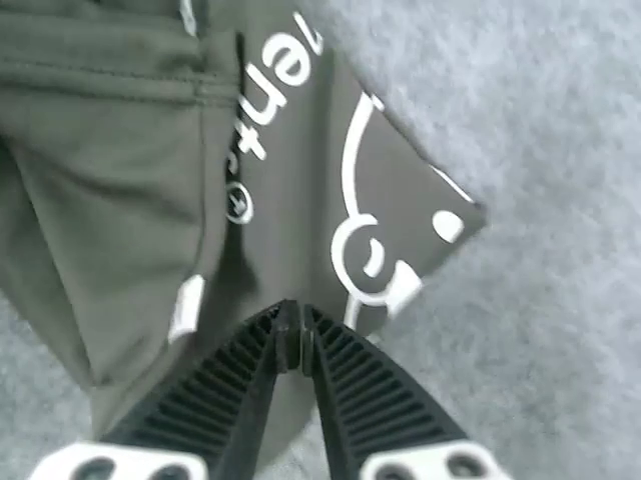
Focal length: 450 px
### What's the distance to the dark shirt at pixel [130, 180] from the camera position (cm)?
14.5 centimetres

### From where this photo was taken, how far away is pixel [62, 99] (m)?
0.142 metres

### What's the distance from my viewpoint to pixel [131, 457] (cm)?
7.1 centimetres

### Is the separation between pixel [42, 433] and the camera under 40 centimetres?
yep

